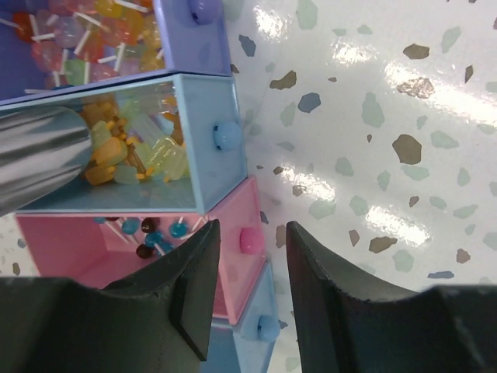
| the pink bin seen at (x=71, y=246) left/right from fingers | left: 6.2 inches |
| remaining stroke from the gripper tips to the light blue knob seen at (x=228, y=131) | 2.6 inches |
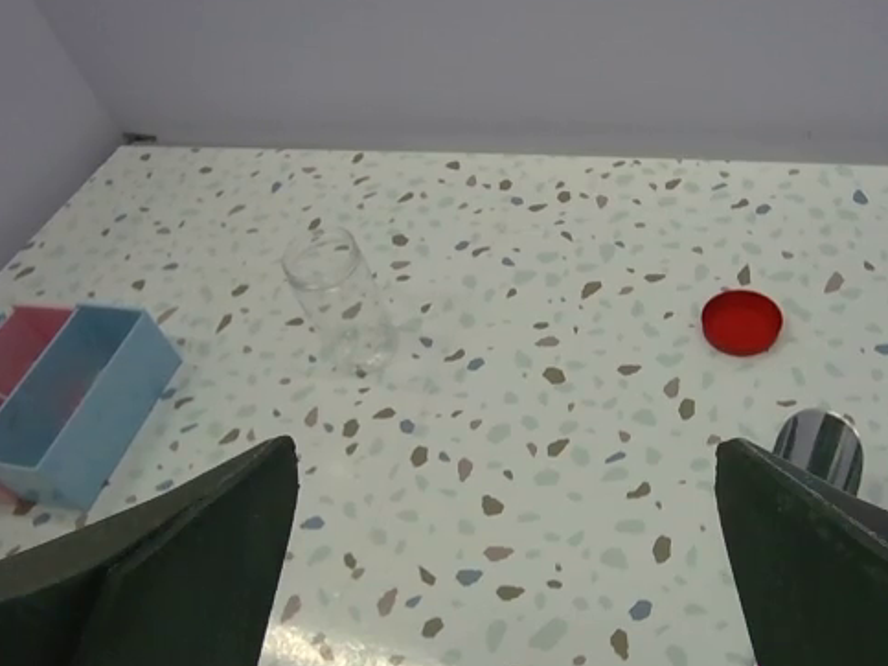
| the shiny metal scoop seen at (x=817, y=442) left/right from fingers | right: 7.7 inches |
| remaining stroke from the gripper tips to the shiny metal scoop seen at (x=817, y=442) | 6.9 inches |
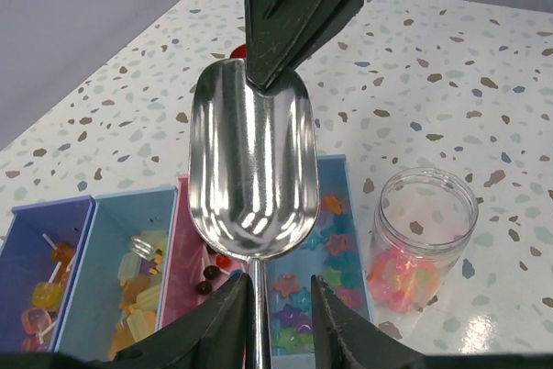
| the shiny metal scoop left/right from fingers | left: 0.5 inches |
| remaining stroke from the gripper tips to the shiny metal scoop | 2.1 inches |
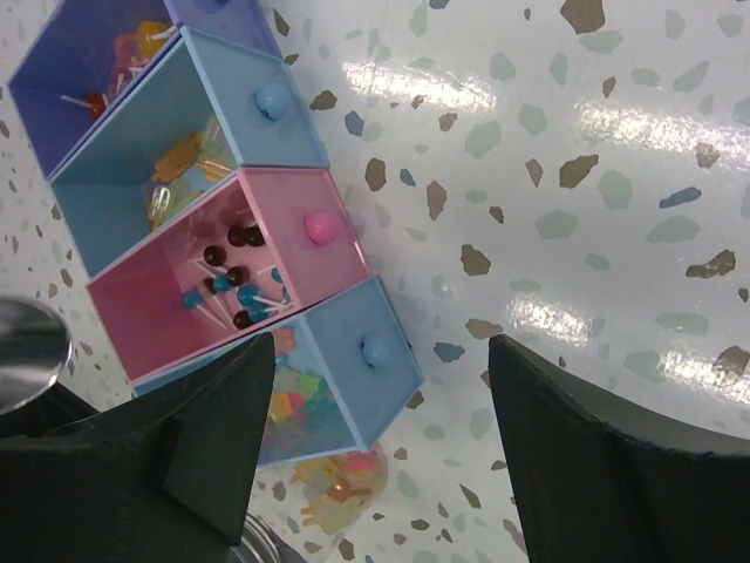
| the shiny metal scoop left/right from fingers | left: 5.4 inches |
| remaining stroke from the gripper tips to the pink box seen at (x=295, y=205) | 4.4 inches |
